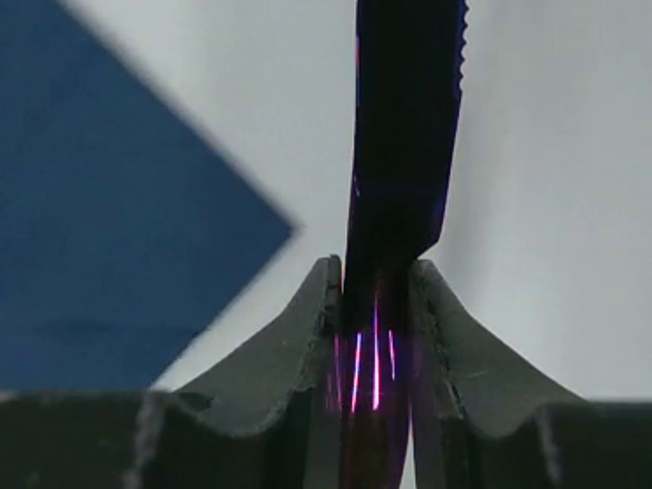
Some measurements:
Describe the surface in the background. A plain, light grey surface
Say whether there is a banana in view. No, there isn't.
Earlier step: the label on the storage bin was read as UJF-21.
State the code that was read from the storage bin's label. UJF-21
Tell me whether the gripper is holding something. Yes, the gripper is holding a dark, shiny knife.
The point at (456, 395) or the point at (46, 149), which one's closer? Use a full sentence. When the point at (46, 149) and the point at (456, 395) are compared by distance to the camera, the closer is the point at (456, 395).
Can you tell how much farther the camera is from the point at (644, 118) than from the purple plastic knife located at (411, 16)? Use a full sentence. Along the optical axis, the point at (644, 118) is offset behind the purple plastic knife located at (411, 16) by 11.6 cm.
